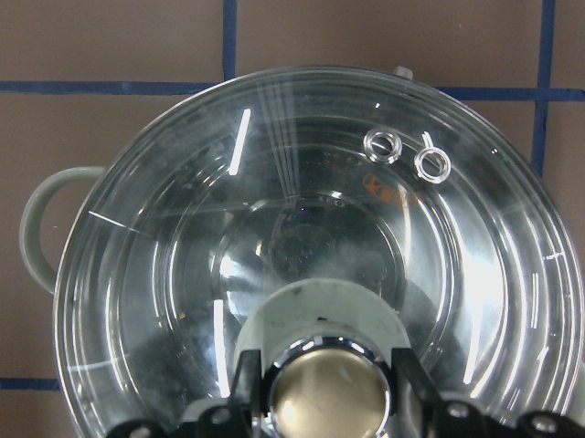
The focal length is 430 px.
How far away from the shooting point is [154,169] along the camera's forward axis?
0.196 m

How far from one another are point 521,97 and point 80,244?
31.5 centimetres

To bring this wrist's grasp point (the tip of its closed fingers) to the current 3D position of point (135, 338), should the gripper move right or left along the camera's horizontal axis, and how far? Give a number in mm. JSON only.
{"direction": "left", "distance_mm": 91}

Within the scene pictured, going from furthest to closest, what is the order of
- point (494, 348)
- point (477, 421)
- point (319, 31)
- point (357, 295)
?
point (319, 31) > point (494, 348) > point (357, 295) > point (477, 421)

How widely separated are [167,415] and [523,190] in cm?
20.2

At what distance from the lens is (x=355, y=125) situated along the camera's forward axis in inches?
7.88

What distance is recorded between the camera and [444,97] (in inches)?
7.21

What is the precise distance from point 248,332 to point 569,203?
0.292 m

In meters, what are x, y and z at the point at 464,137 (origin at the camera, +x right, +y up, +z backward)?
(0.076, 0.036, -0.188)

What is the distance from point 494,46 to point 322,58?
5.09 inches

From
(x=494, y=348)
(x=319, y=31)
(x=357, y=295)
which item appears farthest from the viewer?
(x=319, y=31)

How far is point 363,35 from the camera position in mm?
316

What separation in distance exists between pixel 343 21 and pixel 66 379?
28.8cm

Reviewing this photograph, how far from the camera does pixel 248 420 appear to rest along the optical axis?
0.116 m

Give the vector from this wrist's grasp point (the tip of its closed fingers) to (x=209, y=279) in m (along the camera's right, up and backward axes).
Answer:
(-0.057, 0.025, -0.069)

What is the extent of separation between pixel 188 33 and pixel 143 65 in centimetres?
4.2

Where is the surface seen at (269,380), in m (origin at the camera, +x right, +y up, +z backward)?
(-0.008, -0.053, -0.139)

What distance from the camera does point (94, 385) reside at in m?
0.198

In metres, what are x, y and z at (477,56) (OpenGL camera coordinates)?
(0.137, 0.122, -0.318)

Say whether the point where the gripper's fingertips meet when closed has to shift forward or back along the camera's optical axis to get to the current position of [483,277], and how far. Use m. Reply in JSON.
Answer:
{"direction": "forward", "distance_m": 0.051}

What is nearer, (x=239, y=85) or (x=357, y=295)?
(x=357, y=295)

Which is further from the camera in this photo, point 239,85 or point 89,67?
point 89,67

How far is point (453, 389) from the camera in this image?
0.221 metres

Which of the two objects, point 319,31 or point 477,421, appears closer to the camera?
point 477,421

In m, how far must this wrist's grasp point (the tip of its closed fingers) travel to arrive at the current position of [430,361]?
0.094

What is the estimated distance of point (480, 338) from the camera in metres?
0.215

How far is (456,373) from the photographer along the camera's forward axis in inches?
8.72
